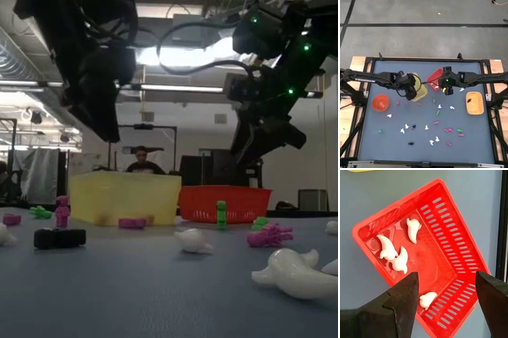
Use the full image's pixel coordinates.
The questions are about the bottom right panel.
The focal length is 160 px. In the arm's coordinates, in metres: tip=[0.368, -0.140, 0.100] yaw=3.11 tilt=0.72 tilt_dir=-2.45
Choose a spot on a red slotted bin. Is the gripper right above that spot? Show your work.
Red slotted bin: at (427, 260)
Going straight down, the gripper lands at: (396, 276)
Error right in the image ≈ 0.045 m
Error up in the image ≈ 0.021 m
Image right, in the arm's axes = (cos(yaw), sin(yaw)) = (cos(3.11), sin(3.11)) = (-1.000, 0.032)
Image up, in the arm's axes = (-sin(yaw), cos(yaw)) = (-0.032, -1.000)
Move = error right × image right + error up × image up = 0.045 × (-1.000, 0.032) + 0.021 × (-0.032, -1.000) = (-0.046, -0.020) m
New position = tip + move = (0.368, -0.140) + (-0.046, -0.020) = (0.322, -0.160) m
Length of the move = √((-0.046)² + (-0.020)²) = 0.050 m
Lined up (within 0.02 m)? 0.050 ≥ 0.02, so no
